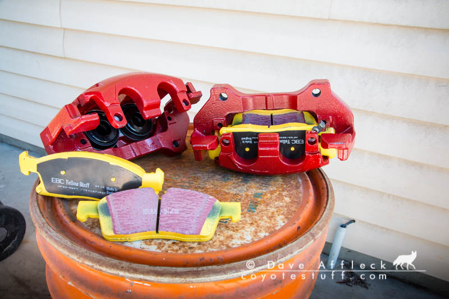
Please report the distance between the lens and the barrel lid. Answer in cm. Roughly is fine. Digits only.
48
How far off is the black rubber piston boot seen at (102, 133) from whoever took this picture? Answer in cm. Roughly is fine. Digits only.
61
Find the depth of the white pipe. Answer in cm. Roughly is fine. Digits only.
97
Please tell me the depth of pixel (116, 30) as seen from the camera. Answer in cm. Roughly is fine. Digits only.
104
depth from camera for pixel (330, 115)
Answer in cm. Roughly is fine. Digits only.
60
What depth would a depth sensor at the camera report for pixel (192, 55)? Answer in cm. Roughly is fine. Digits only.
97
